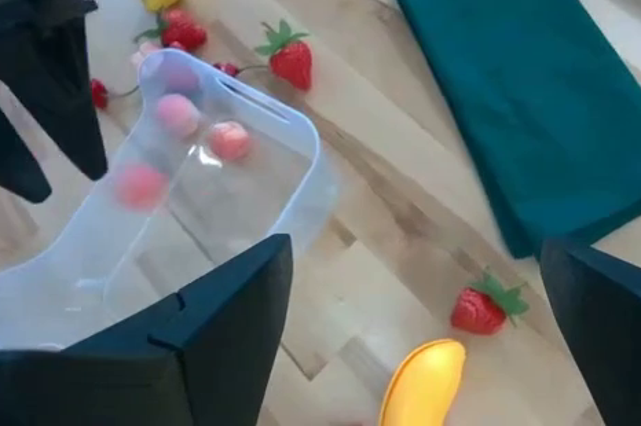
**Question:** Could you work out how far sideways the hand must move to line up with the tub located at <157, 226>? A rough figure will do.
**Answer:** 7 inches left

**Question:** If the gripper moves 5.2 inches in the direction it points, is it still short of the tub located at <157, 226>, or not? Return a boolean.
**Answer:** true

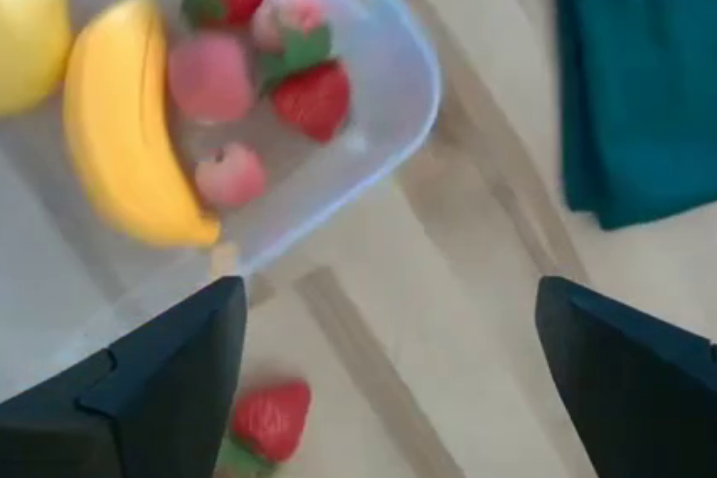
**Question:** Could you work out how far sideways the hand must move to line up with the banana? A rough figure will do.
**Answer:** 4 inches left

**Question:** If the gripper moves 9 inches in the direction it points, is it still short of the banana, or not? Return a boolean.
**Answer:** false

